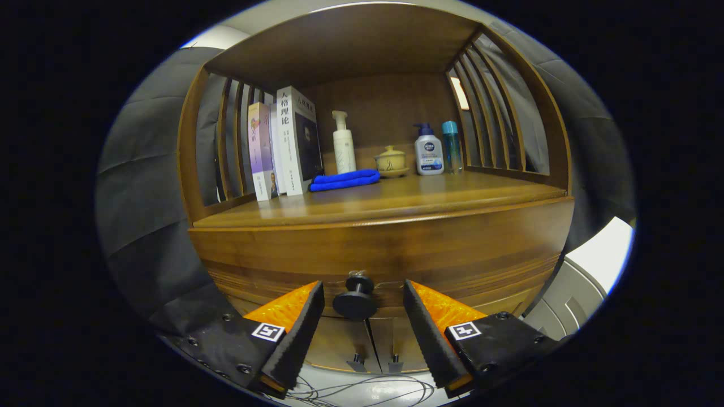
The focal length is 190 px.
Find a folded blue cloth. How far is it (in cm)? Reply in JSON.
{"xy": [344, 180], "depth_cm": 34.2}
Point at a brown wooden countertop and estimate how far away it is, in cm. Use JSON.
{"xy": [396, 206], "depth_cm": 16.1}
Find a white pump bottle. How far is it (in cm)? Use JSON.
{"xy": [344, 144], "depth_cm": 38.0}
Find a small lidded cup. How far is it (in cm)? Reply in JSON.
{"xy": [391, 161], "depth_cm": 38.9}
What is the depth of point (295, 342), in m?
0.059
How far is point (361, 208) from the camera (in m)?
0.170
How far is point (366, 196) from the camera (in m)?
0.224
